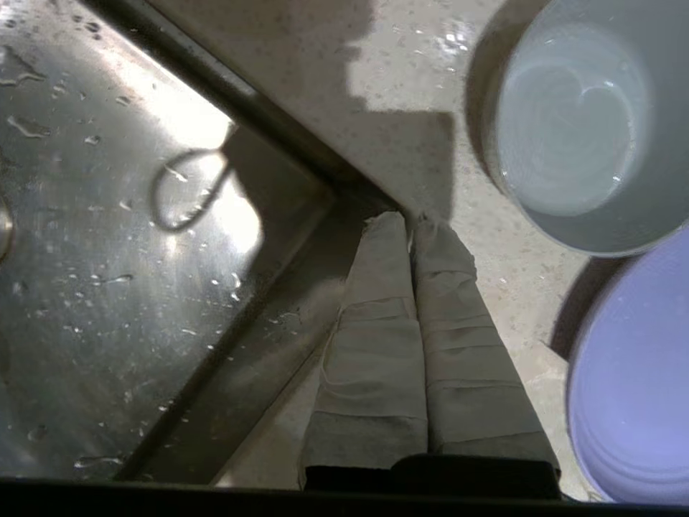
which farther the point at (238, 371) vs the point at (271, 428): the point at (238, 371)
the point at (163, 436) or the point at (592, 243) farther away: the point at (163, 436)
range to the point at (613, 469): 28.8 centimetres
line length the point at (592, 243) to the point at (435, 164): 8.8 centimetres
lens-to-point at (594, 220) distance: 24.6 centimetres
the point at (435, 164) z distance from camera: 23.9 centimetres
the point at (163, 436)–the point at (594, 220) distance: 44.5 centimetres
